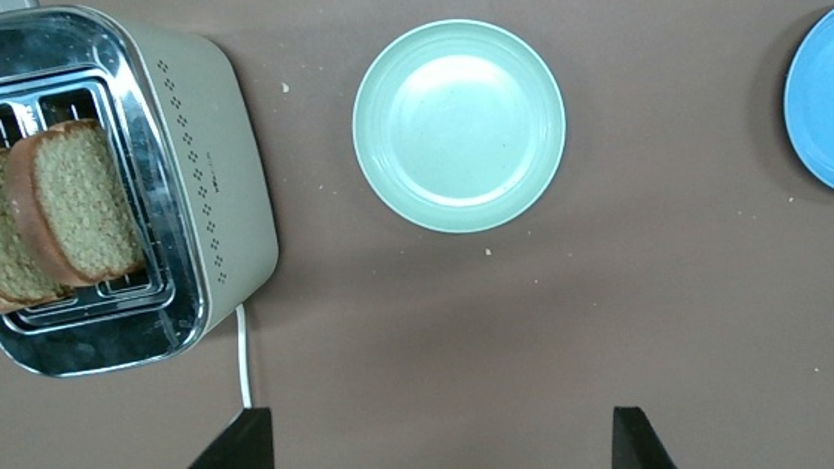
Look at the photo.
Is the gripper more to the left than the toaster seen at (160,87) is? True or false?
False.
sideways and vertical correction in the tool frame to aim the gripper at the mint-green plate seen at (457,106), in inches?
left: 0.5; up: 4.7
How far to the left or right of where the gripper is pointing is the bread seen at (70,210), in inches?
left: 9.8
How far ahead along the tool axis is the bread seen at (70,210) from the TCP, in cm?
20.1
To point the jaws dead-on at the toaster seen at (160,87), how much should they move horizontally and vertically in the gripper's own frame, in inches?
left: 8.3; up: 4.7
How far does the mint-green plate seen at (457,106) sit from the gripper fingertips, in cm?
41.9
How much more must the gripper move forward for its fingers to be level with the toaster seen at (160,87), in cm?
24.2
